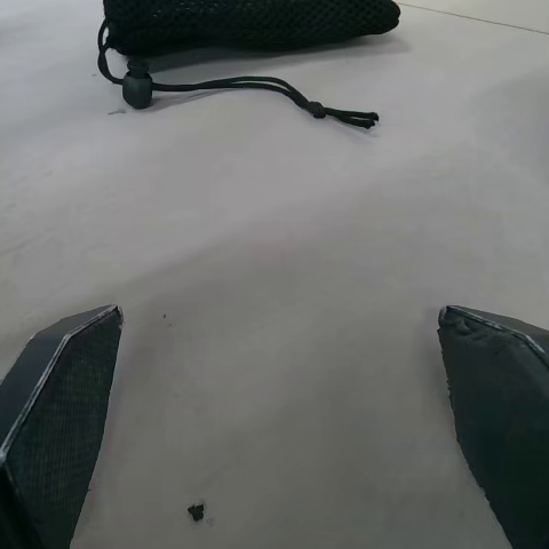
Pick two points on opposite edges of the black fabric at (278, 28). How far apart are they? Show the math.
True span ≈ 14.7 cm
Edge pixels: (109, 28), (394, 28)
Apparent span = 394 - 109 = 285 px
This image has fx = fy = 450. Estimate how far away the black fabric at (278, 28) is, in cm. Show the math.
Depth = focal length × true span / apparent span = 450 × 14.7 / 285 = 23.2 cm
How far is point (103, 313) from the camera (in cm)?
9.6
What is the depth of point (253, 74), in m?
0.22
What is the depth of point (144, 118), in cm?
19.4
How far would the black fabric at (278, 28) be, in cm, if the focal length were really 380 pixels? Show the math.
Depth = focal length × true span / apparent span = 380 × 14.7 / 285 = 19.6 cm
